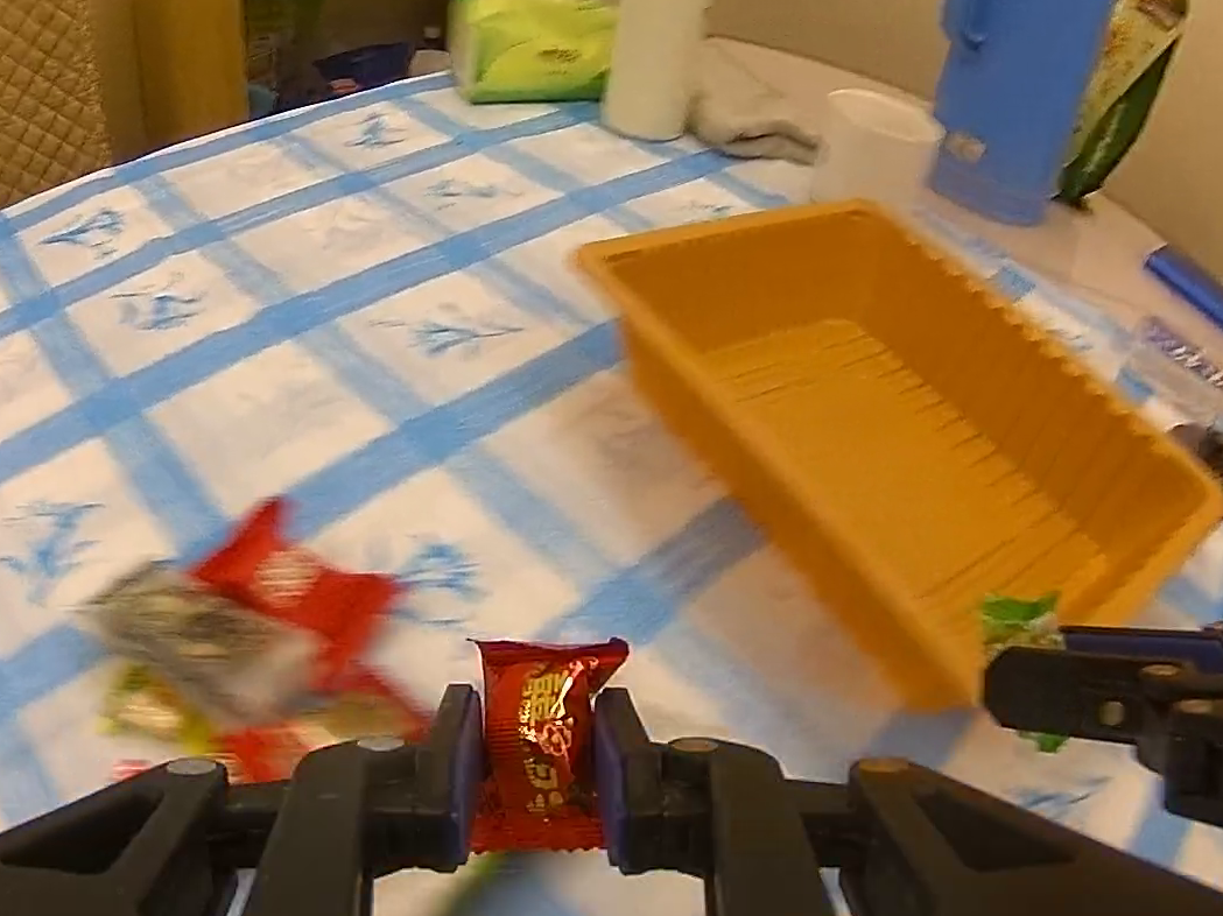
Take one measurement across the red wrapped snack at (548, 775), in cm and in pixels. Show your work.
Actual size ≈ 3.6 cm
Edges: (546, 850), (553, 645)
Apparent size = sqrt((553 - 546)^2 + (850 - 645)^2) = 205 px
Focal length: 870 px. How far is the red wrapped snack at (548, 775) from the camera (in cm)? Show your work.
Distance = focal length * actual size / apparent size = 870 * 3.6 / 205 = 15.3 cm
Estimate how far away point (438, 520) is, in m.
0.355
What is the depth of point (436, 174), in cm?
56.5
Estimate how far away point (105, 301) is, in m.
0.443
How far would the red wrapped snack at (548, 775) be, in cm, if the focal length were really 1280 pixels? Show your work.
Distance = focal length * actual size / apparent size = 1280 * 3.6 / 205 = 22.5 cm
